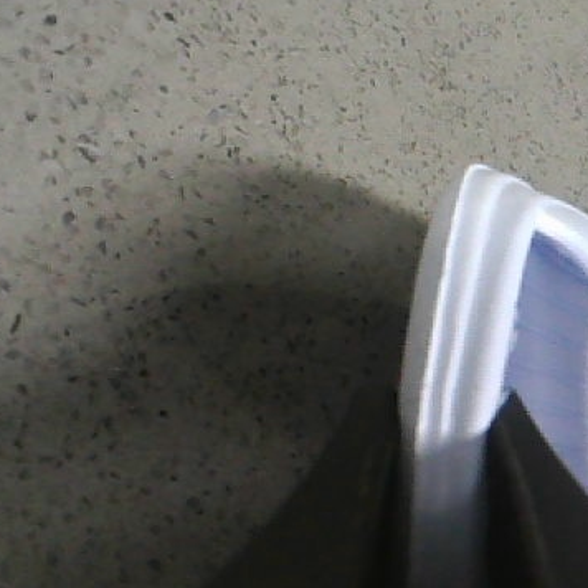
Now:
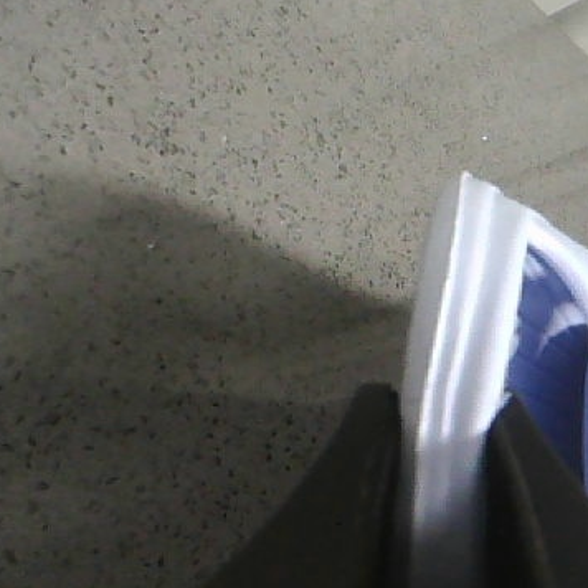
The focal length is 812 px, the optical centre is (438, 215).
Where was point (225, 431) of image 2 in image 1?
hidden
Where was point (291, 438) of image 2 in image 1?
hidden
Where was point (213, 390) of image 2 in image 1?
hidden
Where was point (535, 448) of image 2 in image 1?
on the gripper
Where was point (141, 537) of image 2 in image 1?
hidden
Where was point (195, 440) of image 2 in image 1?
hidden
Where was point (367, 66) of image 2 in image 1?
out of view
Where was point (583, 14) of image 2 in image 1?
out of view
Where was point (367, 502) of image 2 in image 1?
on the gripper
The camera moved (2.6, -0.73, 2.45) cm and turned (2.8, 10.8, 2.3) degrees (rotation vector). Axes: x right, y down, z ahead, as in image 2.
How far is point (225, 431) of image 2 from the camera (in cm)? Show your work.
In image 1: hidden, so can't triangulate
Estimated depth ≈ 22.8 cm
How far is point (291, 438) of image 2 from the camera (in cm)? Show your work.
In image 1: hidden, so can't triangulate
Estimated depth ≈ 25.0 cm
